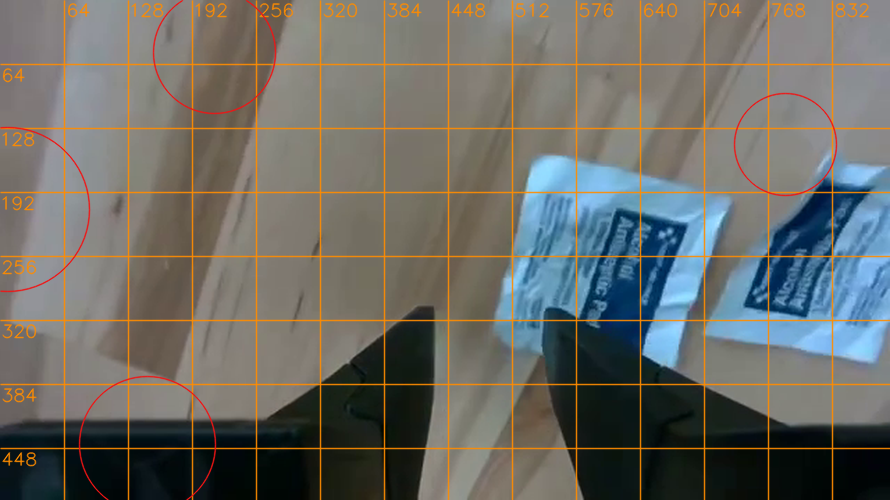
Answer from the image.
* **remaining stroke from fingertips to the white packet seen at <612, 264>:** 13 mm
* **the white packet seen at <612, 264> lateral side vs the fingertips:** right
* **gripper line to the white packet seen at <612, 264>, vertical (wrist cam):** up 13 mm
